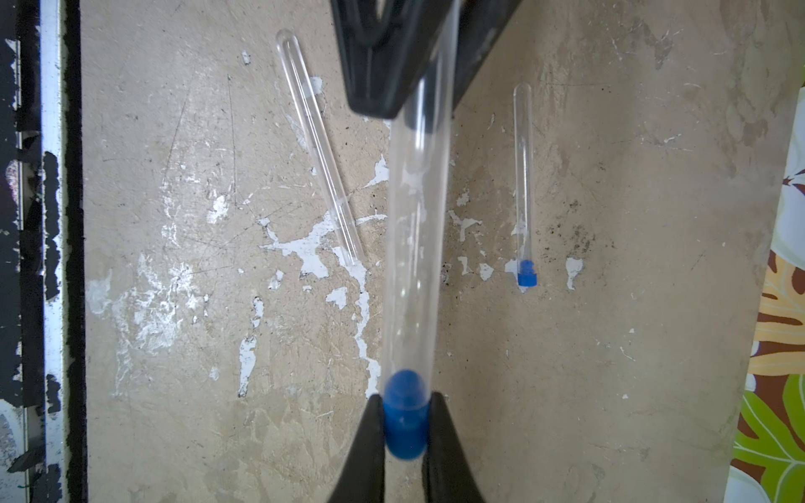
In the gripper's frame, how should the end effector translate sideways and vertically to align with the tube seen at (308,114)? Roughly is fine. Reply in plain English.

It's 3in left and 3in up.

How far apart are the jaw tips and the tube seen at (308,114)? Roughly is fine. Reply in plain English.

approx 7in

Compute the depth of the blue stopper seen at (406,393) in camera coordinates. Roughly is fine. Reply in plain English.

3in or so.

